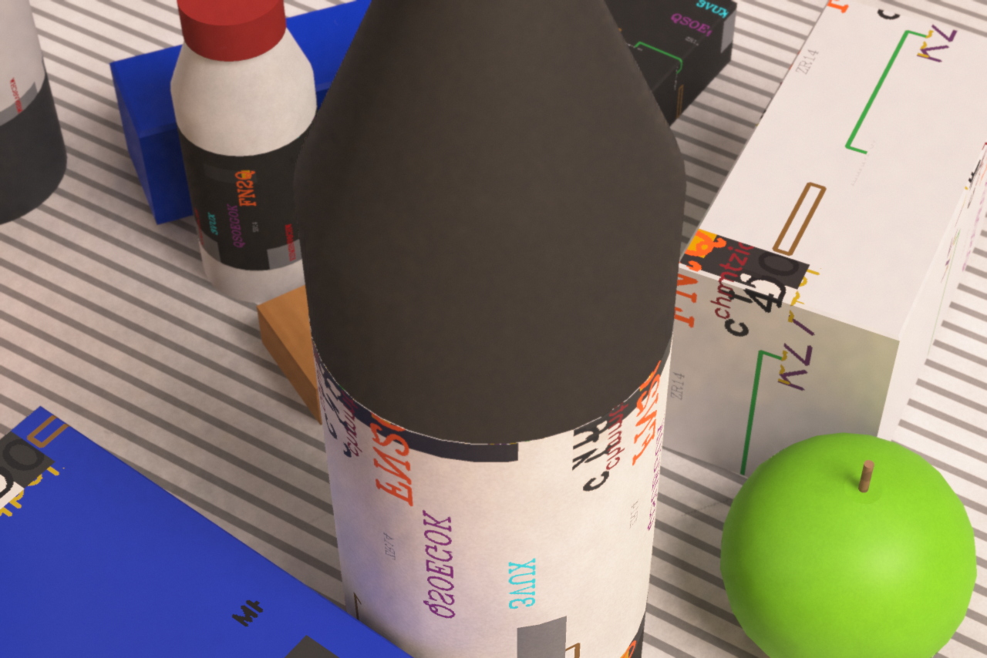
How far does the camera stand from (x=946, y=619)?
45.8 cm

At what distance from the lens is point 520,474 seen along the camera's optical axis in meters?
0.363

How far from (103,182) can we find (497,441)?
1.008 feet

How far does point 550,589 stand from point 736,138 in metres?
0.277

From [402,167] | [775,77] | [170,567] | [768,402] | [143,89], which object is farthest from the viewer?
[775,77]

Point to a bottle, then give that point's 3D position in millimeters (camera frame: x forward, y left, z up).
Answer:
(243, 141), at (532, 73, 55)

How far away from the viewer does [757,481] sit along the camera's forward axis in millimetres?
473

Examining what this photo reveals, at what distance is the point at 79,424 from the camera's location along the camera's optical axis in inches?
21.72

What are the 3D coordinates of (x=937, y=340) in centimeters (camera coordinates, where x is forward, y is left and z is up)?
(57.1, -13.9, -0.4)

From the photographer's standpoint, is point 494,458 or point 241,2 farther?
point 241,2

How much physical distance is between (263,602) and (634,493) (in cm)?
9.5

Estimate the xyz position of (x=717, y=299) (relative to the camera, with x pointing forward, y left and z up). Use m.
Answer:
(0.488, -0.060, 0.008)

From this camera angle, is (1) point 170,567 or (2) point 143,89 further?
(2) point 143,89

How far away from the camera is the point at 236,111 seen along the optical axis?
526 mm

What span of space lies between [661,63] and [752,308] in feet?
0.520

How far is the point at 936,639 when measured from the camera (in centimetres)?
46.0

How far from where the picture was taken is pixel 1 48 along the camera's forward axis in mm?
566

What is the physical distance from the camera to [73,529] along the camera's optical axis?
441mm
